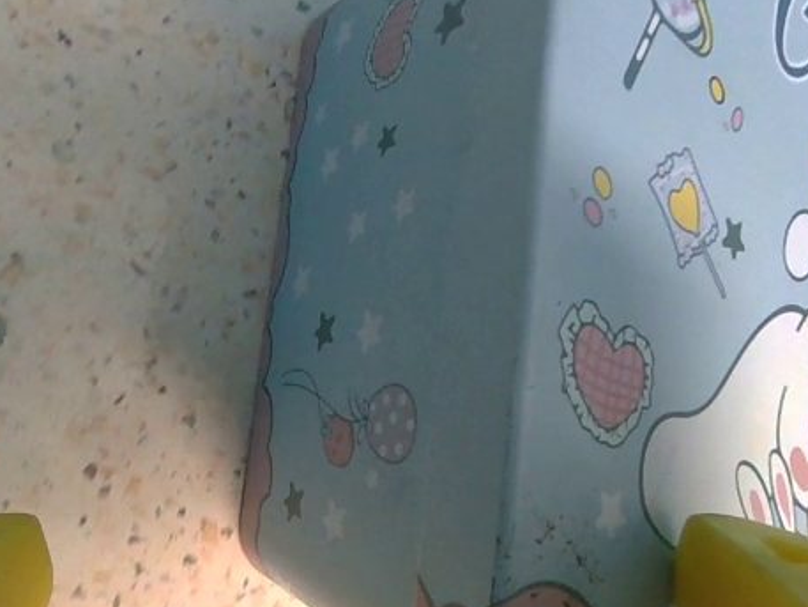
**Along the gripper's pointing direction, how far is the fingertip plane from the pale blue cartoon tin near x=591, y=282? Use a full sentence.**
Along the tool axis, the pale blue cartoon tin sits beyond the tool tip by 0.8 cm.

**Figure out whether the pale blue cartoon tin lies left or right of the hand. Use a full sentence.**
For alignment with the pale blue cartoon tin, the direction of travel is right.

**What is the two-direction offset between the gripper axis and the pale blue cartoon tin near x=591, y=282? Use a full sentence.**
Aligning the claw with the pale blue cartoon tin near x=591, y=282 in the end effector's frame takes 2.8 cm right and 3.7 cm up.

